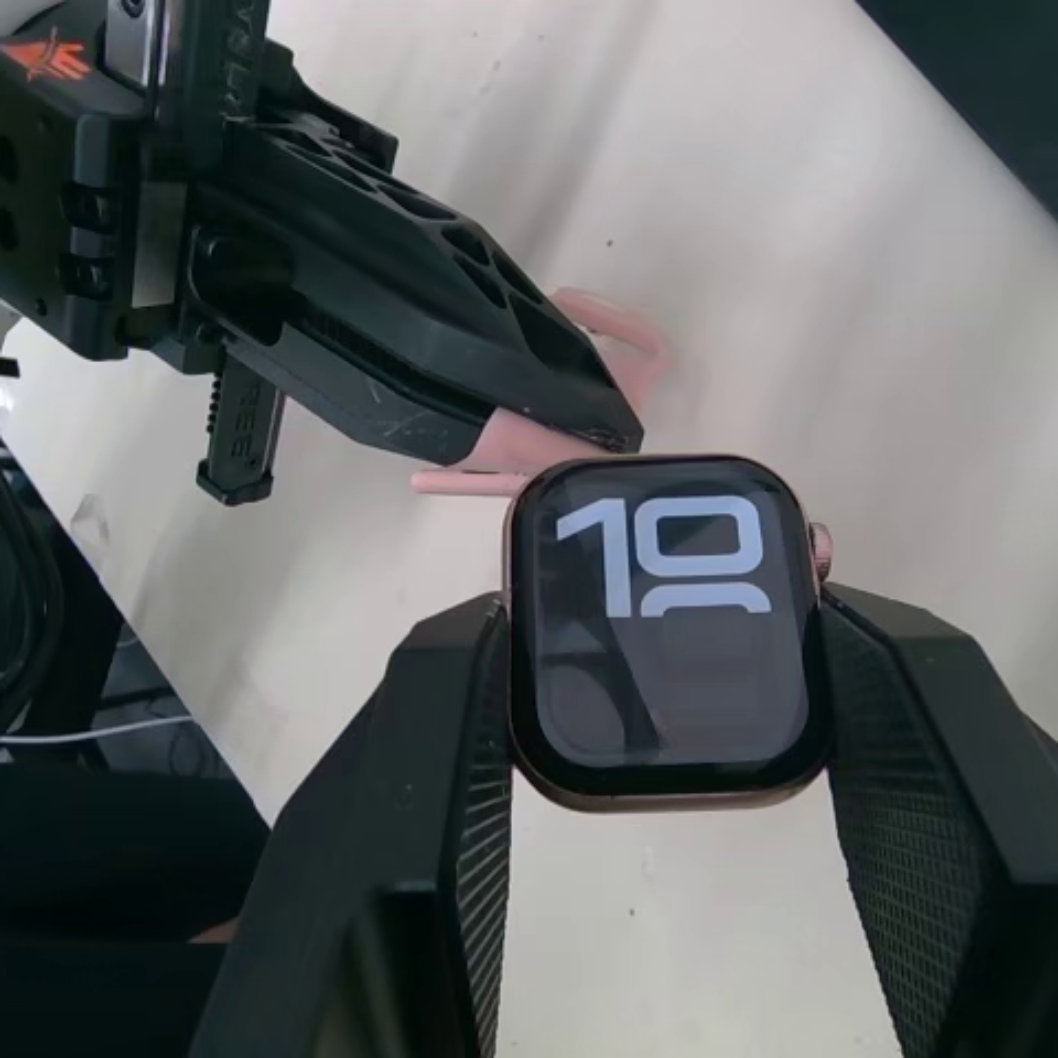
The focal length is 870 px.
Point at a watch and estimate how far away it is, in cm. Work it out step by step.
Location: (666, 671)
Edge pixels: (667, 457), (667, 807)
Apparent size = 807 − 457 = 350 px
Physical size ≈ 4.0 cm
Depth = focal length × physical size / apparent size = 870 × 4.0 / 350 = 9.9 cm
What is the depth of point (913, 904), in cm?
6.9
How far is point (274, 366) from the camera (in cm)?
12.9
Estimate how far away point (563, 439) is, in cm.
12.5
